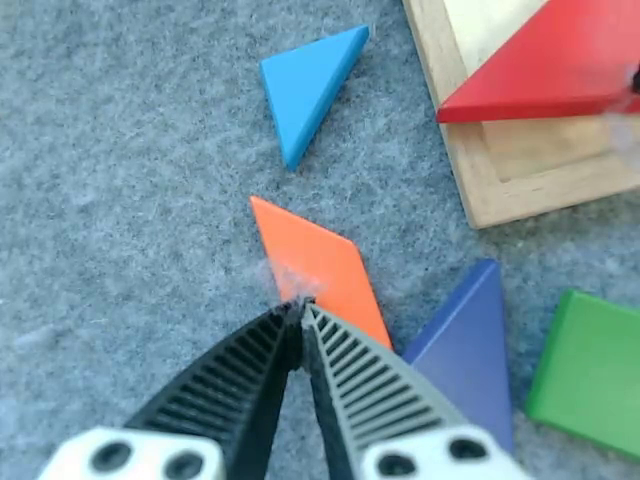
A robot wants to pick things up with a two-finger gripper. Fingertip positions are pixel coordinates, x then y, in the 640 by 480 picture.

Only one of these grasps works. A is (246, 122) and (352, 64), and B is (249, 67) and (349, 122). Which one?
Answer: B

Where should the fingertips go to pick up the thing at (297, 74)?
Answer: [[239, 57], [366, 121]]

